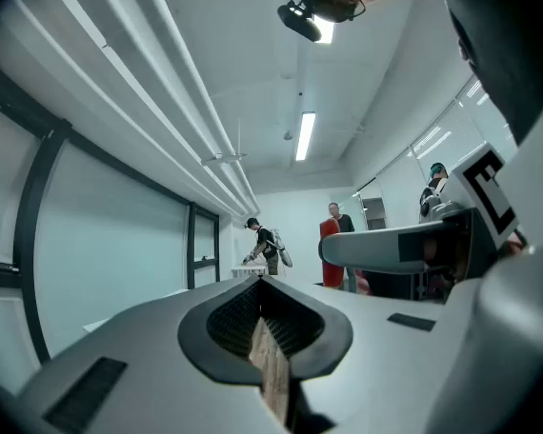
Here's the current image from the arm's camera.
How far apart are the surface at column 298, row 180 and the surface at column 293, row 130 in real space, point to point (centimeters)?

161.9 cm

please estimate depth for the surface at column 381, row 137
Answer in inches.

90.2 in

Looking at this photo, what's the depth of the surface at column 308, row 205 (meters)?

3.791 m

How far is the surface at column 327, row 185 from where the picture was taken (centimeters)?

389.9 cm

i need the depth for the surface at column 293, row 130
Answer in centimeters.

249.5 cm

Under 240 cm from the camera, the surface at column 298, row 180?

No

